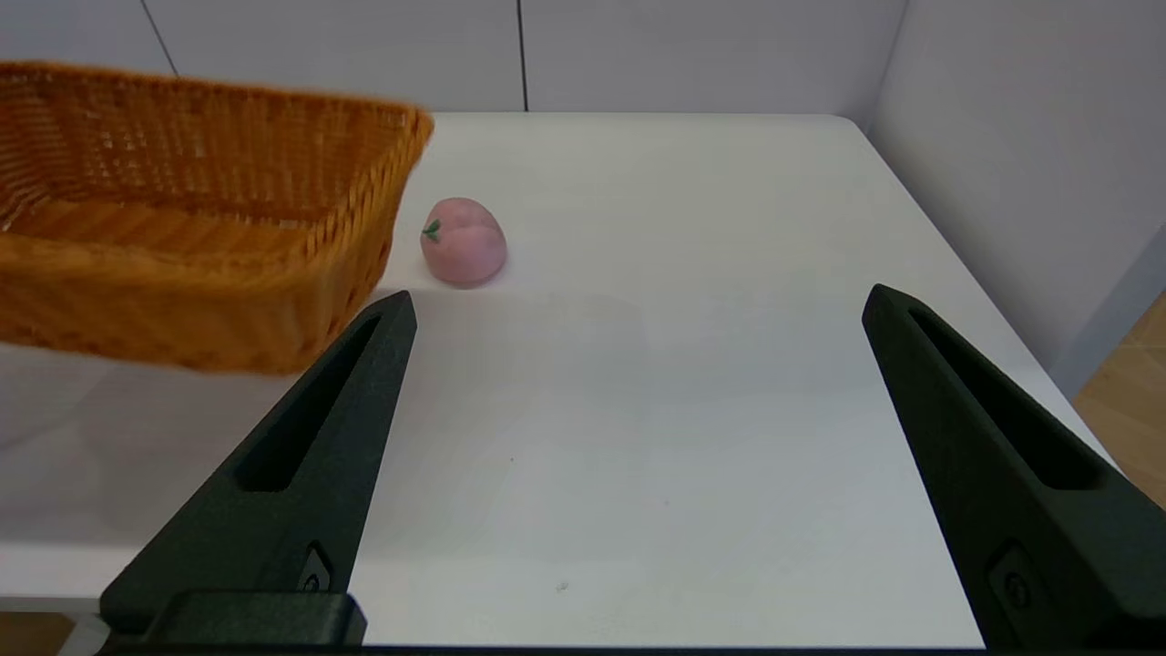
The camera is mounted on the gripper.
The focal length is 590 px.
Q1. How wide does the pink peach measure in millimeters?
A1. ~60mm

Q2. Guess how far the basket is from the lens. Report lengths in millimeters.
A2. ~395mm

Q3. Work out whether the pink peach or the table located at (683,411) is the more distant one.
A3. the pink peach

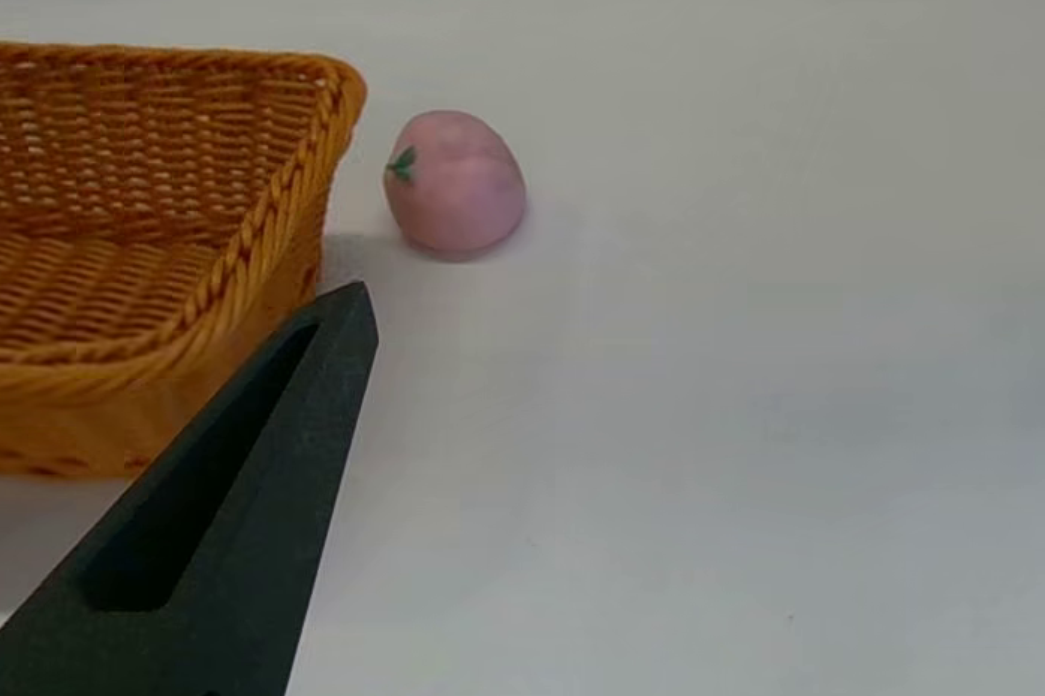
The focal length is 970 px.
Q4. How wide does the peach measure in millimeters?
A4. ~58mm

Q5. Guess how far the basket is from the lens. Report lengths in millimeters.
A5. ~315mm

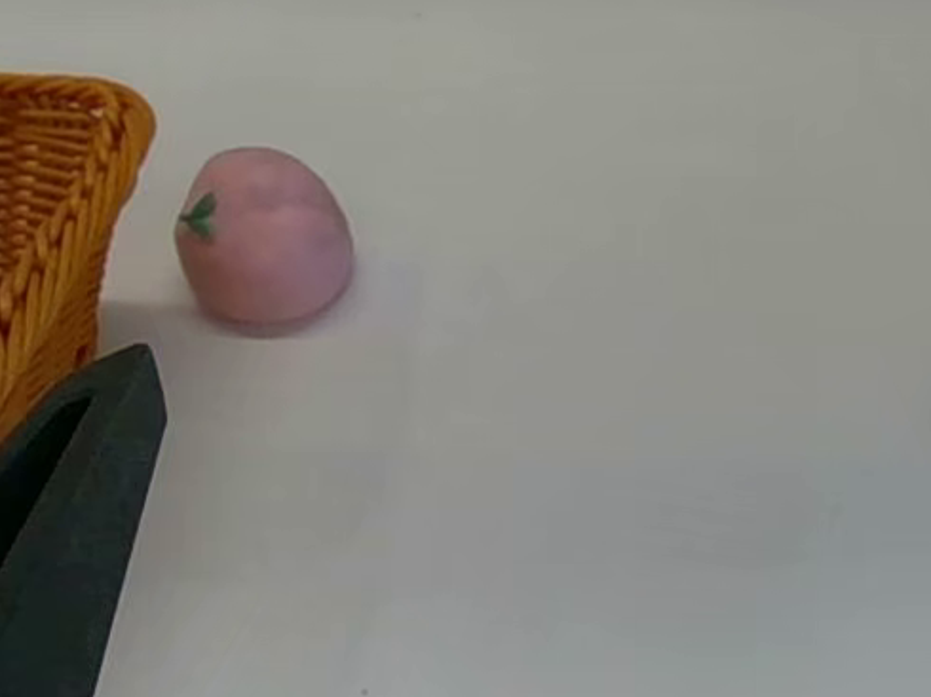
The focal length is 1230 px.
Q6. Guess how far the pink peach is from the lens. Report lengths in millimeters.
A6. ~404mm

